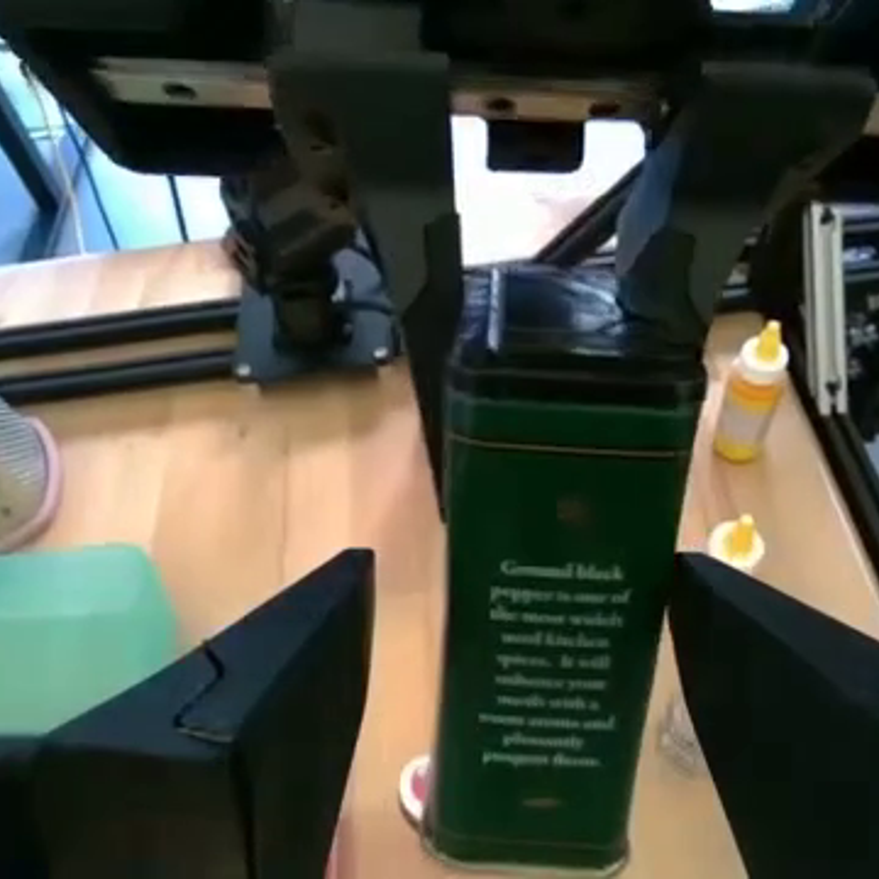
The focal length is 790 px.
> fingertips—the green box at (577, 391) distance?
3.1 cm
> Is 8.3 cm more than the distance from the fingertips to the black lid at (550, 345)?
Yep
